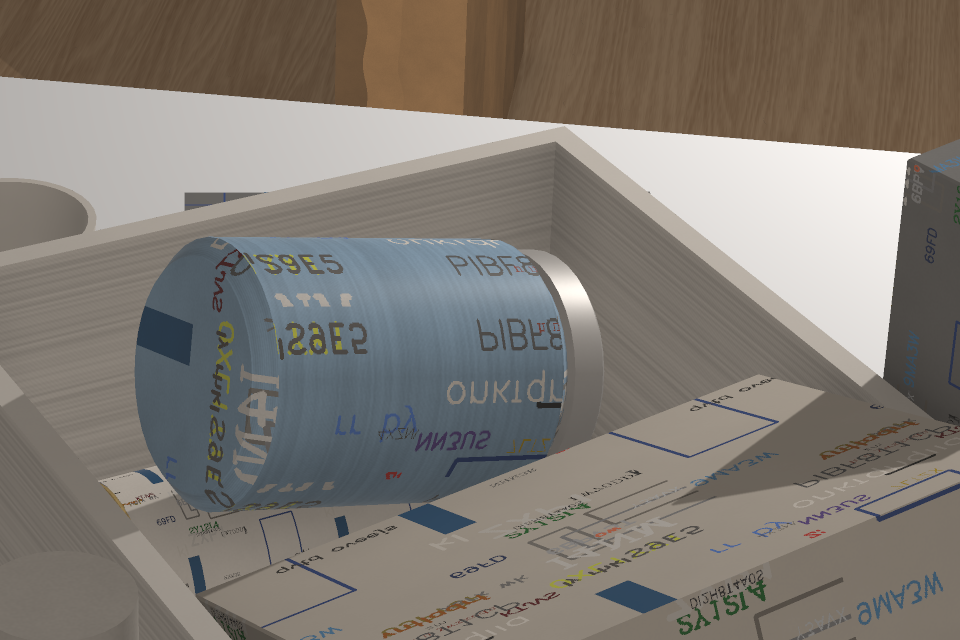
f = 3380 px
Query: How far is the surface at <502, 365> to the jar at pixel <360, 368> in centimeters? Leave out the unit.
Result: 5.3
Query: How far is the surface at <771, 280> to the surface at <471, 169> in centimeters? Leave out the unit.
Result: 22.0
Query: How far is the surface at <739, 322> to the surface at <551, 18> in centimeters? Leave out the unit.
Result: 219.7
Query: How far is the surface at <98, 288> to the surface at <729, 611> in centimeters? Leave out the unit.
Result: 32.2
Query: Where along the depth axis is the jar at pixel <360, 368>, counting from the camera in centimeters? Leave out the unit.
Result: 104.1
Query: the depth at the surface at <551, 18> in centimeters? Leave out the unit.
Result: 332.1
